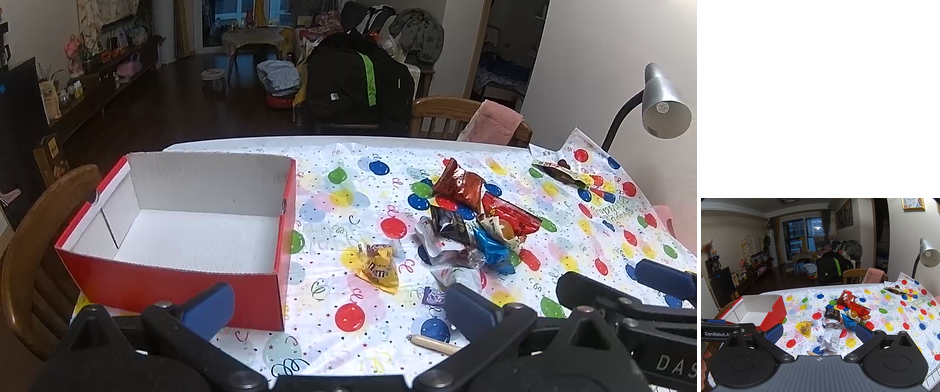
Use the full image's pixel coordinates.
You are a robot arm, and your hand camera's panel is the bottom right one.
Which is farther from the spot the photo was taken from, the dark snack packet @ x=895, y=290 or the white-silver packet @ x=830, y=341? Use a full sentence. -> From the camera's viewpoint, the farther of the dark snack packet @ x=895, y=290 and the white-silver packet @ x=830, y=341 is the dark snack packet.
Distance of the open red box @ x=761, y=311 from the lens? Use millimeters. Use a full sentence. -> The open red box @ x=761, y=311 has a depth from the camera of 563 mm.
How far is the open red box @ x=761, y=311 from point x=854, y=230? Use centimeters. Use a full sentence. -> A straight line from the open red box @ x=761, y=311 to point x=854, y=230 would be 247.8 cm long.
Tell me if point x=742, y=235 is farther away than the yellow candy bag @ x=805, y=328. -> Yep
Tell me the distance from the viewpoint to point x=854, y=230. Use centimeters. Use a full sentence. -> In this image, the depth of point x=854, y=230 is roughly 209.4 cm.
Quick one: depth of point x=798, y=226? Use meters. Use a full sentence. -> The estimated depth of point x=798, y=226 from the camera is 4.144 m.
